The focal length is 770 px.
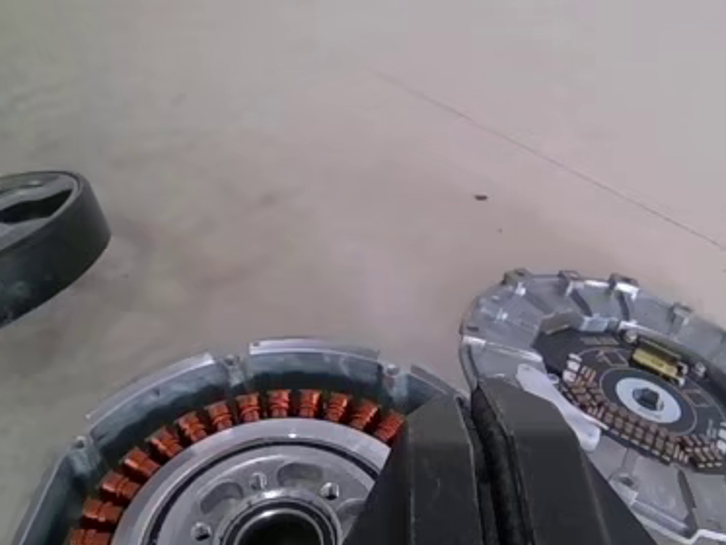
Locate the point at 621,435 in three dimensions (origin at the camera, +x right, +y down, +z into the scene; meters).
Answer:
(0.055, 0.034, 0.158)

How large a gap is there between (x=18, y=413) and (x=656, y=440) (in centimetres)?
15.1

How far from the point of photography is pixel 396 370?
6.42 inches

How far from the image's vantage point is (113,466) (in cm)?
15.7

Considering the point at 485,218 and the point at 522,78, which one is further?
the point at 522,78

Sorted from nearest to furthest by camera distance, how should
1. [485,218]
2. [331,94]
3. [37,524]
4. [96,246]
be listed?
[37,524] < [96,246] < [485,218] < [331,94]

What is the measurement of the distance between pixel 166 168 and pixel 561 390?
6.60 inches

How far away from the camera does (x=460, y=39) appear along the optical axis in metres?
0.34

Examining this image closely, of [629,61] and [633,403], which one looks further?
[629,61]

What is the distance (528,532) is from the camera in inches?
2.50

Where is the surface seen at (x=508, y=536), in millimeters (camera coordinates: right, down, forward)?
(13, 23, 66)

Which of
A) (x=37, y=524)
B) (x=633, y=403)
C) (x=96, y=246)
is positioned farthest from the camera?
(x=96, y=246)

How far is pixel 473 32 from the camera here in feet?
1.14

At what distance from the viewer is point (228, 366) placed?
16.7cm

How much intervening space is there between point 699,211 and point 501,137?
0.248 feet

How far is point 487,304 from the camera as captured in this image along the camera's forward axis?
183 mm

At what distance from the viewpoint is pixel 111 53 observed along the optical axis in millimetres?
341

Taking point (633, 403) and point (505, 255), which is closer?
point (633, 403)

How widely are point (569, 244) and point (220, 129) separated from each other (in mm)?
136

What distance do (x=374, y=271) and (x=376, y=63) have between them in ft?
0.43

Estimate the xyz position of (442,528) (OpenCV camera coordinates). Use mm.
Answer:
(7, 22, 65)

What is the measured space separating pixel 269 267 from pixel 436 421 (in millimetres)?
156

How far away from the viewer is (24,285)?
18.3 cm
